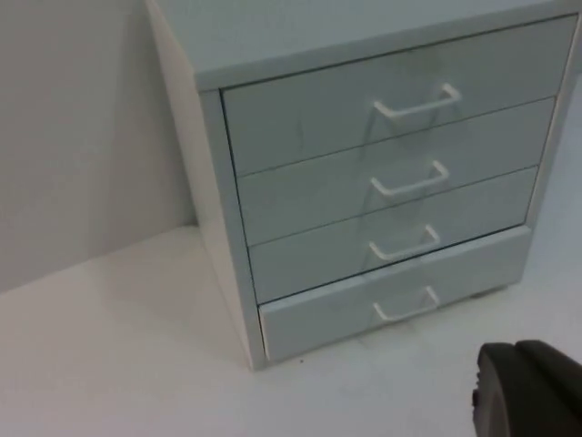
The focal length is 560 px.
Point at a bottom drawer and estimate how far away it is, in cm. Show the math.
Pixel: (318, 319)
Opposite edges: (264, 335), (527, 252)
Span in pixels = sqrt((527 - 264)^2 + (335 - 252)^2) = 276 px
Actual span: about 31.8 cm
Distance from the camera = focal length * actual span / span in pixels = 560 * 31.8 / 276 = 64.5 cm
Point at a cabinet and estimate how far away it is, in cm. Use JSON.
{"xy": [274, 55], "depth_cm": 41.3}
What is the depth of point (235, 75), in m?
0.406
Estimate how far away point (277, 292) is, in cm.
55.1
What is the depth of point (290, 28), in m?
0.453
